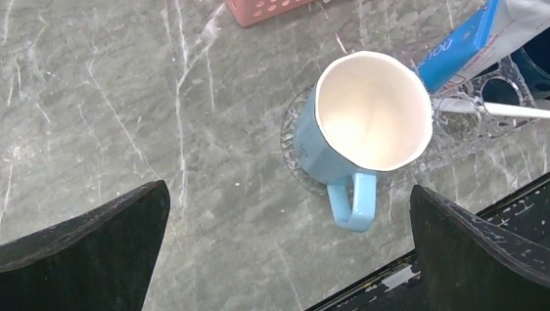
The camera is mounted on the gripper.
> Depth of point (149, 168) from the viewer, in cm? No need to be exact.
36 cm
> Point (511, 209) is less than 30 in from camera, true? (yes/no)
yes
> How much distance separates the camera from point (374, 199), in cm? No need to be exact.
27 cm
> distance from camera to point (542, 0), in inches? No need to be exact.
10 in
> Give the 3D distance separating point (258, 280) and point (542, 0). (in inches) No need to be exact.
11 in
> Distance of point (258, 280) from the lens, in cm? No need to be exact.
35 cm
